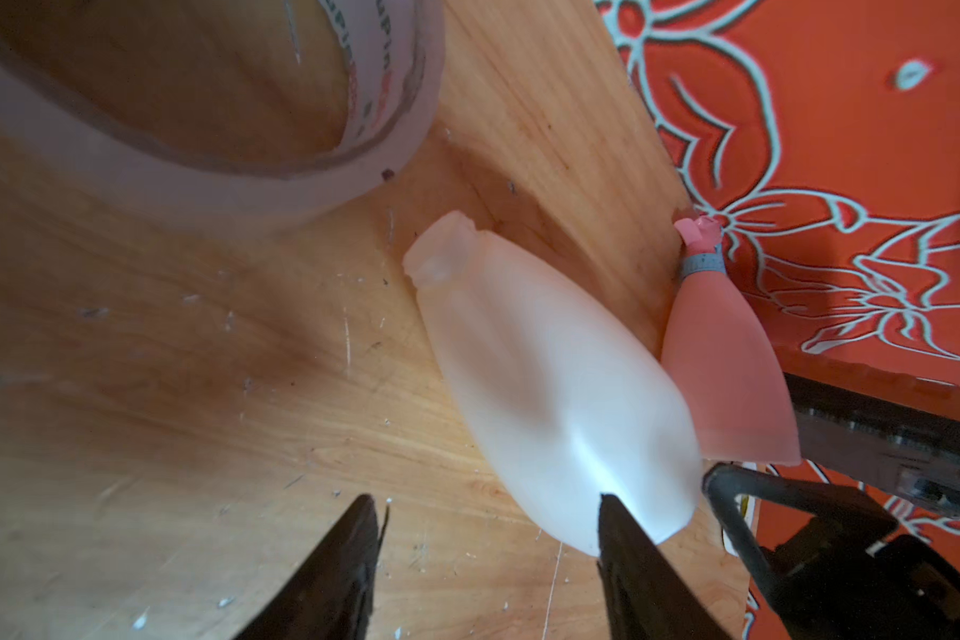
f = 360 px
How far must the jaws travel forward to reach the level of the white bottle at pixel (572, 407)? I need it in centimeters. ~3.0 centimeters
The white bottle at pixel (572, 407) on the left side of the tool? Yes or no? no
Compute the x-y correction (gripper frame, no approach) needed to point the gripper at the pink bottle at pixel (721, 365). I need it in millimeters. 156 millimeters to the right, 54 millimeters down
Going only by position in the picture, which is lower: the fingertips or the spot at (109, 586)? the spot at (109, 586)
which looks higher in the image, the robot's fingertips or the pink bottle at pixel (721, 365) the pink bottle at pixel (721, 365)
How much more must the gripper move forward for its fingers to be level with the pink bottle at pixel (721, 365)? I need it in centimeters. ~13.9 centimeters
